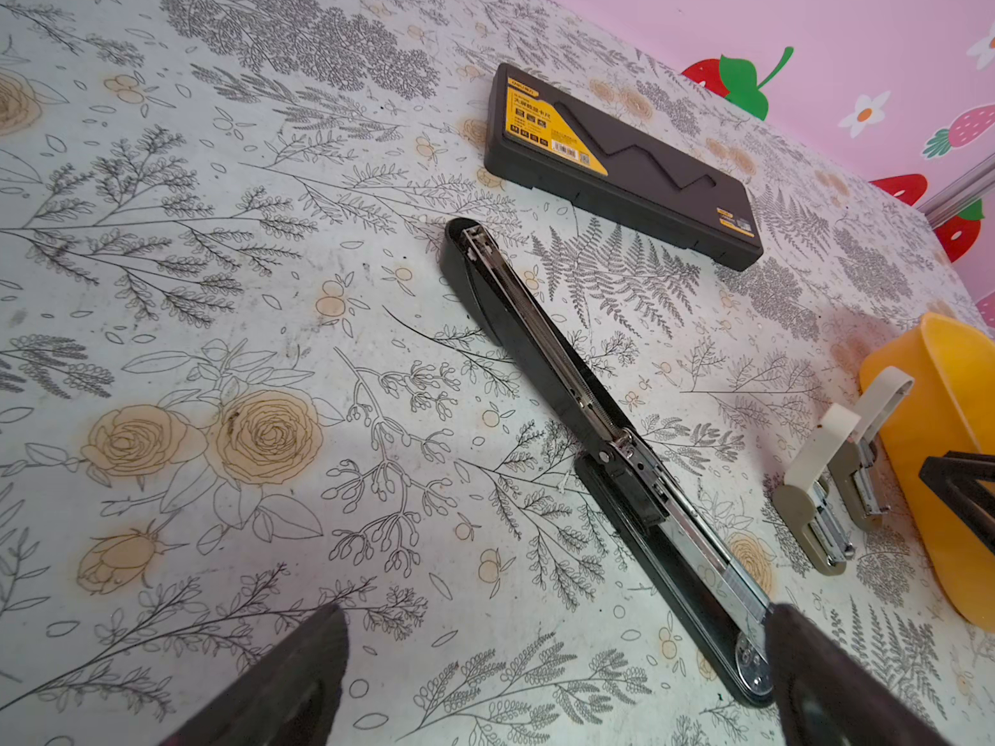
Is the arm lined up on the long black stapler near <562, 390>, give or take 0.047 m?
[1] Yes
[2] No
1

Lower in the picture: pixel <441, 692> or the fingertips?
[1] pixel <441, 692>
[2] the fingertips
1

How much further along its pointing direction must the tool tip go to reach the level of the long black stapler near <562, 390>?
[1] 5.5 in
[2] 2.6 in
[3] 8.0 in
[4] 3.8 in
1

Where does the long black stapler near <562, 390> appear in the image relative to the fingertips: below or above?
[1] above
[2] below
1

